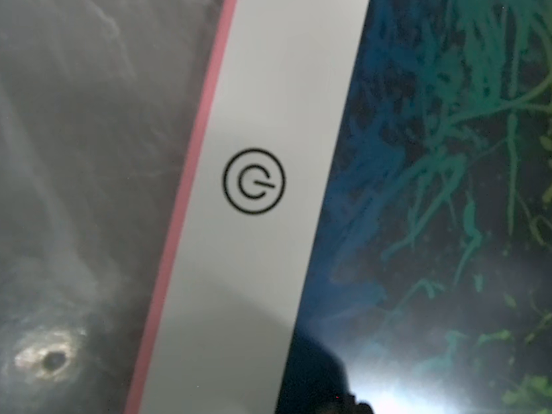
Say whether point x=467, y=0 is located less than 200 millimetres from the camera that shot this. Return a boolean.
True
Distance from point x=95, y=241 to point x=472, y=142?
83 millimetres
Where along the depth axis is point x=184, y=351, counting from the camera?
95 millimetres
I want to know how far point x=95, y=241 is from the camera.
95 millimetres
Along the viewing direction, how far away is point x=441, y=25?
94 millimetres
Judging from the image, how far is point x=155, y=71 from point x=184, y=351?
52 millimetres
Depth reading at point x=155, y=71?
93 millimetres
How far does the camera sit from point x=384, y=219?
96 millimetres
